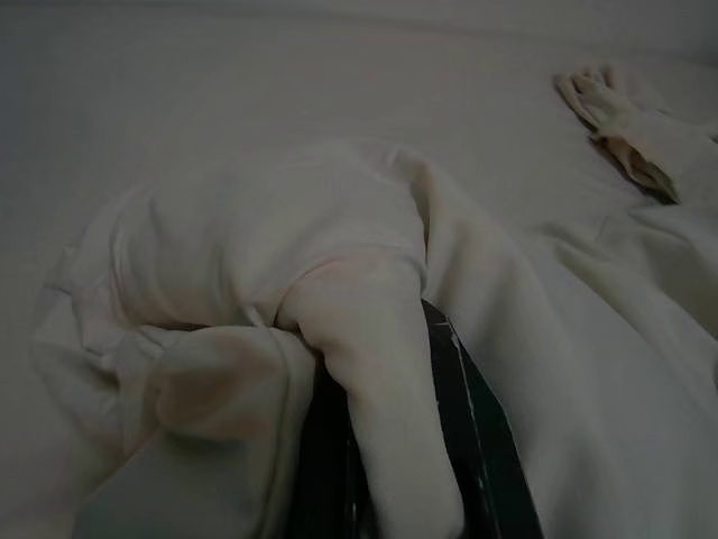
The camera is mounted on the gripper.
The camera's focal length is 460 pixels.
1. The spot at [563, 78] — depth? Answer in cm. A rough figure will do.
81 centimetres
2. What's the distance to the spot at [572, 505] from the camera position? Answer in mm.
73 millimetres
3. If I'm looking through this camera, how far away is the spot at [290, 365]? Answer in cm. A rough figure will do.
7 centimetres
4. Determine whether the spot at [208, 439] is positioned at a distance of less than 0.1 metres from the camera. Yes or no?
Yes
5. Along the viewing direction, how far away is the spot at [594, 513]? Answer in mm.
74 millimetres
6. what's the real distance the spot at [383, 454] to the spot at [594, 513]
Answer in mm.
40 millimetres
